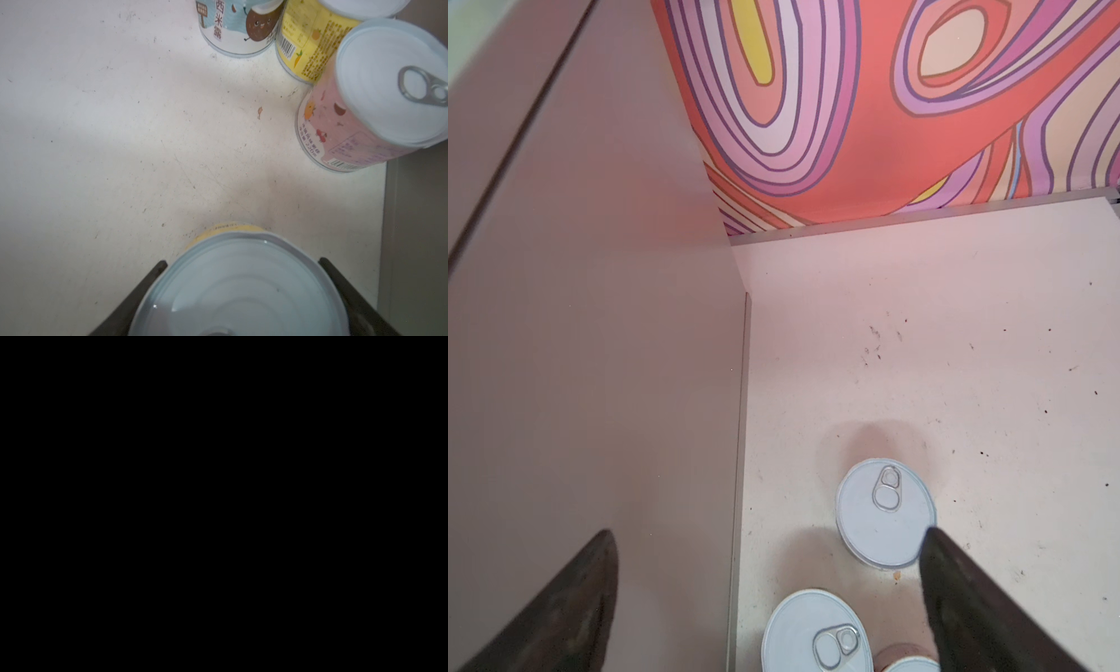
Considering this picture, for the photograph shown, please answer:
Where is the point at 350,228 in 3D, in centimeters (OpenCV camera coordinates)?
(9.7, 4.3, 13.7)

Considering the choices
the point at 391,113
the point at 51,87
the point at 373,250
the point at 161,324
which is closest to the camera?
the point at 161,324

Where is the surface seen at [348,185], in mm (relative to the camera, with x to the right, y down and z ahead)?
(101, 13, 144)

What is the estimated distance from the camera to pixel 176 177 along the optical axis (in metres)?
0.145

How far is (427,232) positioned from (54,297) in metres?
0.236

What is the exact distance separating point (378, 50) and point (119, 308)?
0.548 feet

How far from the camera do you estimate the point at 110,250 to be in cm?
13.5

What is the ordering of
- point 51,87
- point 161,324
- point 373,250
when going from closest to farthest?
point 161,324 < point 373,250 < point 51,87

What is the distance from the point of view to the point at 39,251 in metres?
0.135

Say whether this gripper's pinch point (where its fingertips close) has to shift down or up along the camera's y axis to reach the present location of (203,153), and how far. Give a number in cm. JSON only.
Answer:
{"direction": "up", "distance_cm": 6.0}

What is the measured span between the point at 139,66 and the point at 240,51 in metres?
0.087

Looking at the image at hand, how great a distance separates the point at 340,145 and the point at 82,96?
195 millimetres

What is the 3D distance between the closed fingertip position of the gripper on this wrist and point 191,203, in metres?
0.061

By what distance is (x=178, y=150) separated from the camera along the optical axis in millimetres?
149

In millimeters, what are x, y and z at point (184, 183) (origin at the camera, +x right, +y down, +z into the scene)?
(-29, 11, 144)

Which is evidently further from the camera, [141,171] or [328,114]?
[141,171]

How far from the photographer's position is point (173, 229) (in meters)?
0.138

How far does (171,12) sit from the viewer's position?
0.580 feet

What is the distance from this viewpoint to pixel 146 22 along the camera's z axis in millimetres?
174

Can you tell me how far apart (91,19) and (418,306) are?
312 mm

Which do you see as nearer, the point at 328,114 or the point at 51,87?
the point at 328,114

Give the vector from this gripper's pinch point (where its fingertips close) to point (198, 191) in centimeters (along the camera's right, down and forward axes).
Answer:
(-2.6, -3.3, 4.8)

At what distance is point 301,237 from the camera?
13.6 cm

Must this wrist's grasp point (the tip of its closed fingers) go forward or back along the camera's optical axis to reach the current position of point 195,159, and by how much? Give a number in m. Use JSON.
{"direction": "forward", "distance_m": 0.053}

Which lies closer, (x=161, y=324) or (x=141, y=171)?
(x=161, y=324)

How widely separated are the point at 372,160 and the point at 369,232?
5.8cm

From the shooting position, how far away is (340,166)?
133mm
